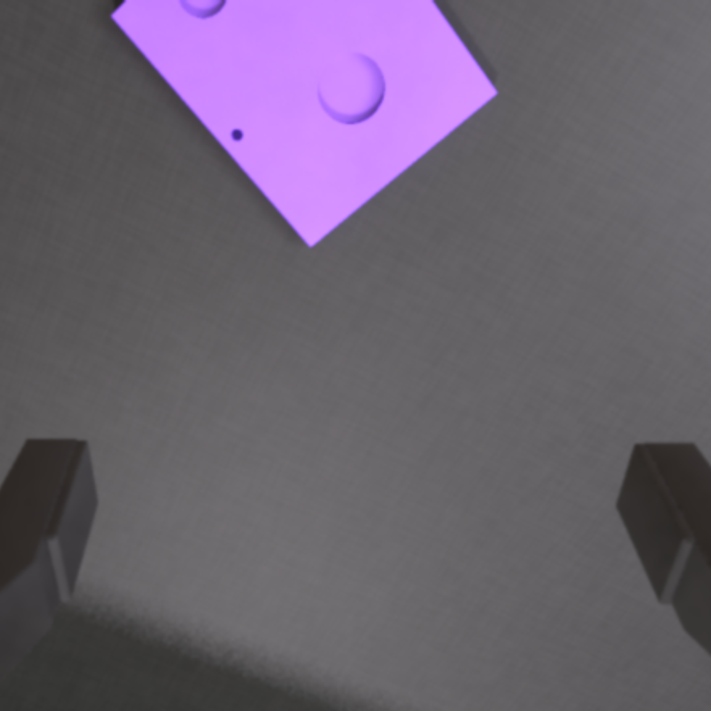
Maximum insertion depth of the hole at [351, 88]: 0.4 cm
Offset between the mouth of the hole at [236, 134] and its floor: 0.6 cm
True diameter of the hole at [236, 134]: 0.6 cm
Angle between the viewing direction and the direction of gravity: 23 deg
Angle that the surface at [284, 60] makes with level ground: 0 deg
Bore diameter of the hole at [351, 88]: 3.2 cm
